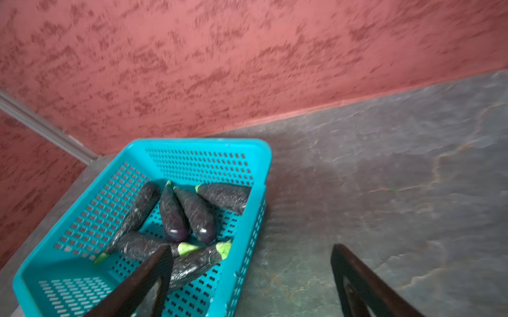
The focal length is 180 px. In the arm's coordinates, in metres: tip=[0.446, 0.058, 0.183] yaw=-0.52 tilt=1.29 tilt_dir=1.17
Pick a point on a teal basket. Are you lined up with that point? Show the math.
Teal basket: pixel (59, 284)
Where the gripper would land if it went straight down: (306, 308)
Offset right in the picture ≈ -0.340 m
Offset up in the picture ≈ 0.028 m
Picture right, in the arm's axes = (cos(yaw), sin(yaw)) = (cos(-0.52), sin(-0.52)) = (0.868, -0.497)
Picture up, in the arm's axes = (-sin(yaw), cos(yaw)) = (0.497, 0.868)
Move = offset right * picture right + offset up * picture up = -0.340 * (0.868, -0.497) + 0.028 * (0.497, 0.868) = (-0.281, 0.193) m
New position = tip + move = (0.446, 0.058) + (-0.281, 0.193) = (0.165, 0.251) m
Distance to move = sqrt((-0.281)^2 + 0.193^2) = 0.341 m
Lined up (within 0.02 m)? 0.341 >= 0.02, so no
